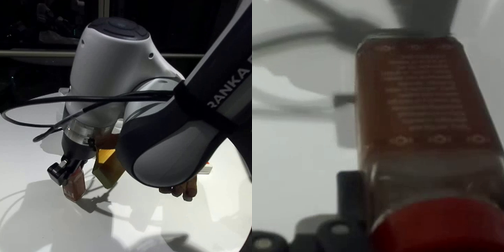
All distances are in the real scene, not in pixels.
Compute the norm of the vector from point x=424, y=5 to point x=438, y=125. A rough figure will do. Roughly 7 centimetres
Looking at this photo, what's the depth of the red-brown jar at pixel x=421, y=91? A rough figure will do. Roughly 17 centimetres
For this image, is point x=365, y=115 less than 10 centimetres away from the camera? No
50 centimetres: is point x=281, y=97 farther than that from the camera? No
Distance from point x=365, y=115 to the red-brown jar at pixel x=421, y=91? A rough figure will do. Roughly 2 centimetres
